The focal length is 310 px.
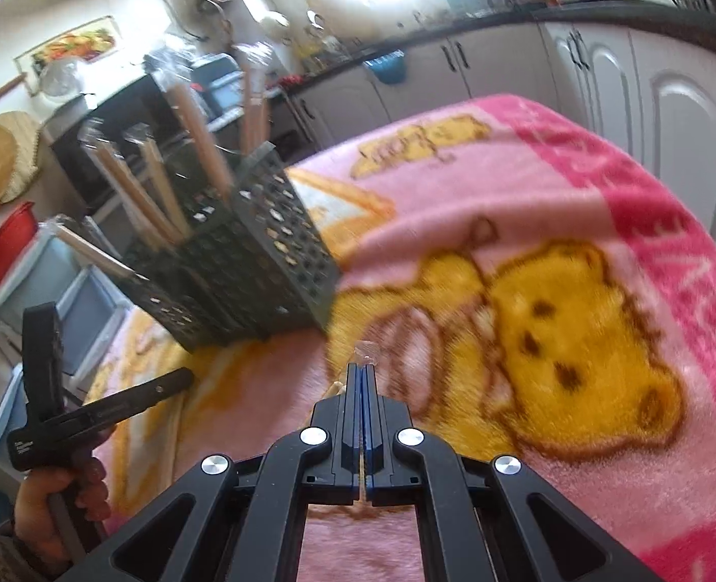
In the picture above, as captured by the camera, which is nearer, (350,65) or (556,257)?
(556,257)

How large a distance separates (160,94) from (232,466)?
1062 millimetres

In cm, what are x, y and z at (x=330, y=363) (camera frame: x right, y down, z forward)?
(-1.8, 4.7, 20.0)

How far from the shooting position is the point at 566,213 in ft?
0.597

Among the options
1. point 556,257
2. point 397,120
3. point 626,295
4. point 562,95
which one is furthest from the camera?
point 397,120

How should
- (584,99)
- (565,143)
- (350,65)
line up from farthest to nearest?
(350,65)
(584,99)
(565,143)

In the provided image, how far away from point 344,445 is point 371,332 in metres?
0.127

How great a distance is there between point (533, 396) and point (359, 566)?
4.53 inches

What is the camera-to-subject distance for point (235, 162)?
0.211m

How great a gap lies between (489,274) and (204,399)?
0.789ft

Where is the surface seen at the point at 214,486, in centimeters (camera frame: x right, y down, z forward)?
(-3.4, 4.6, 5.7)

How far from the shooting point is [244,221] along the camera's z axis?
6.46 inches

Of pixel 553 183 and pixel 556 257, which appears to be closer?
pixel 556 257

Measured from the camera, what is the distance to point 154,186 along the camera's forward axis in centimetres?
22.3

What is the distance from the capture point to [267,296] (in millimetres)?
211

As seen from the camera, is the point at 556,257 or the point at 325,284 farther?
the point at 325,284

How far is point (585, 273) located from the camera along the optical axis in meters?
0.155

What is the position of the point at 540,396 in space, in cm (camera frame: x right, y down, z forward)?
(8.7, 5.0, 12.5)

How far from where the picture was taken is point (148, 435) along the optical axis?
0.741 ft

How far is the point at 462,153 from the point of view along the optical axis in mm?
333

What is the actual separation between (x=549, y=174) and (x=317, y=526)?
1.058 ft

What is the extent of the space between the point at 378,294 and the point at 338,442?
0.152m

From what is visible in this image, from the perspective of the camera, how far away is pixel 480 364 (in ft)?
0.501
